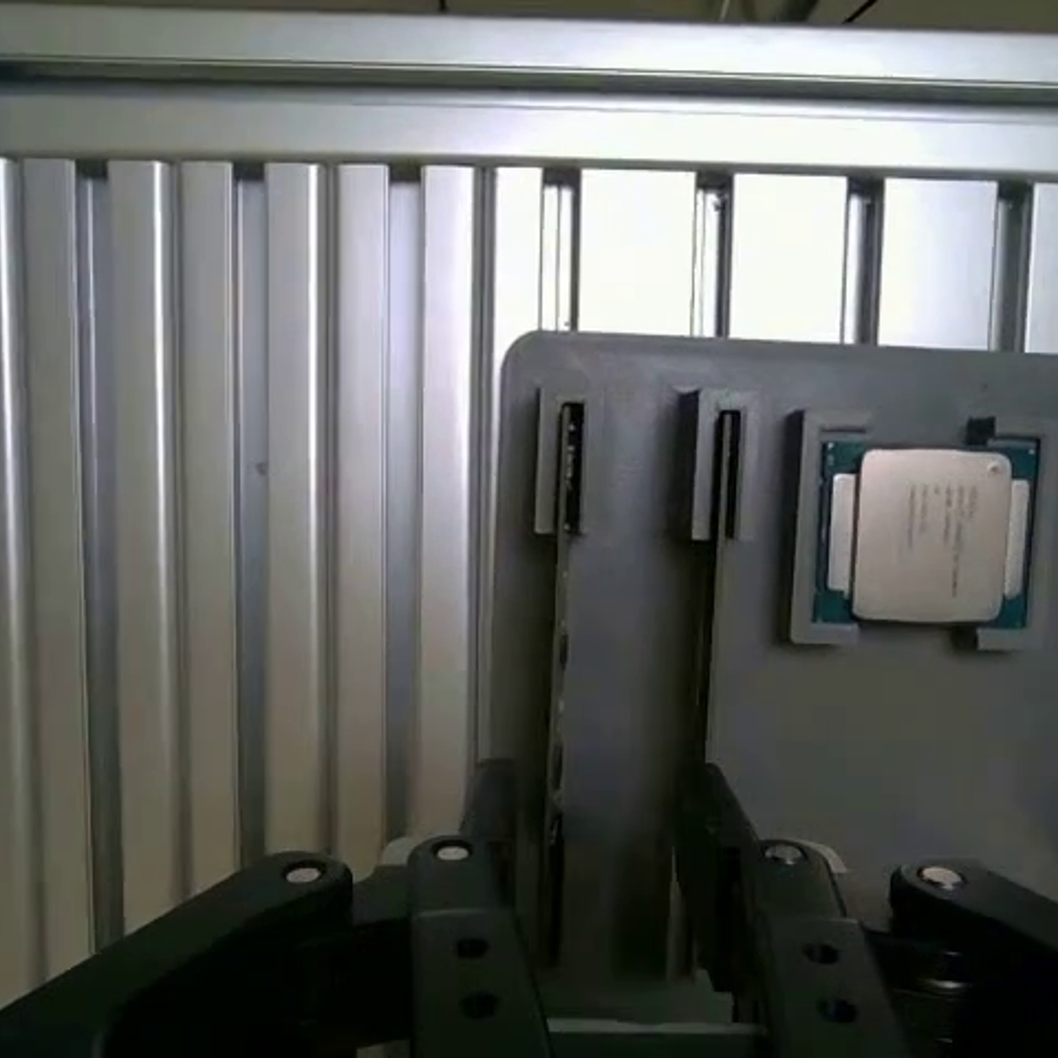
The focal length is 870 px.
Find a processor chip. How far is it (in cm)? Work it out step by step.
Location: (933, 534)
Edge pixels: (928, 623), (935, 451)
Size in pixels = √((935 − 928)² + (623 − 451)²) = 172 px
Real size ≈ 4.2 cm
Depth = focal length × real size ÷ size in pixels = 870 × 4.2 ÷ 172 = 21.2 cm
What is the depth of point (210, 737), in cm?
23.1
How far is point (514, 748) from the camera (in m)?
0.229
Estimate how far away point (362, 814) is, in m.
0.233
